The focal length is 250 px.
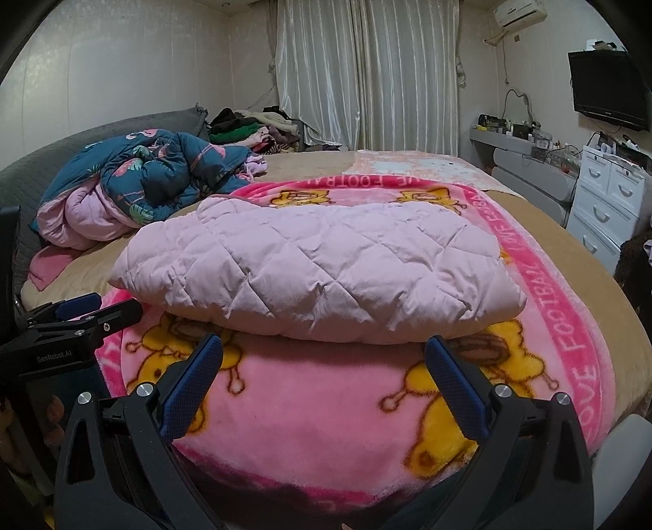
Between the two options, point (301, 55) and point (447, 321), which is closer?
point (447, 321)

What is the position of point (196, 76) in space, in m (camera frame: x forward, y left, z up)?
(1.831, 1.380, 2.061)

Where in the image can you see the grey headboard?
(122,130)

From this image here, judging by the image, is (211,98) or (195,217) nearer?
(195,217)

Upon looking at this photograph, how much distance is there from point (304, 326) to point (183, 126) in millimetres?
2235

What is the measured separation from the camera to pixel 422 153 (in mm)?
1624

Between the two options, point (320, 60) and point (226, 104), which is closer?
point (320, 60)

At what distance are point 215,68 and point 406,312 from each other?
132.70 inches

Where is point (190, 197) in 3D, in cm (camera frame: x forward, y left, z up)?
(92.7, 57.2, 29.7)

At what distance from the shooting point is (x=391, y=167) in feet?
3.808

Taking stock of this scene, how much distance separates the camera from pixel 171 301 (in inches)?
10.72

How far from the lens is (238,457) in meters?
0.181

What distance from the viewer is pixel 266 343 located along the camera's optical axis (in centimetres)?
28.9

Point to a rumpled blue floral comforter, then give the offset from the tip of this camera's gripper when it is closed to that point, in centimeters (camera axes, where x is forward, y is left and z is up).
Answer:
(162, 175), offset (67.6, 65.5, 41.0)

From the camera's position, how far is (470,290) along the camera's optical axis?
0.221 meters

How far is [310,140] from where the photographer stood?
2.673 meters

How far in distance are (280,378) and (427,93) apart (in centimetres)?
308.6

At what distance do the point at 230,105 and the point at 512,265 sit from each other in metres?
3.424

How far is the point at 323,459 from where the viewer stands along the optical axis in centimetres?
17.9
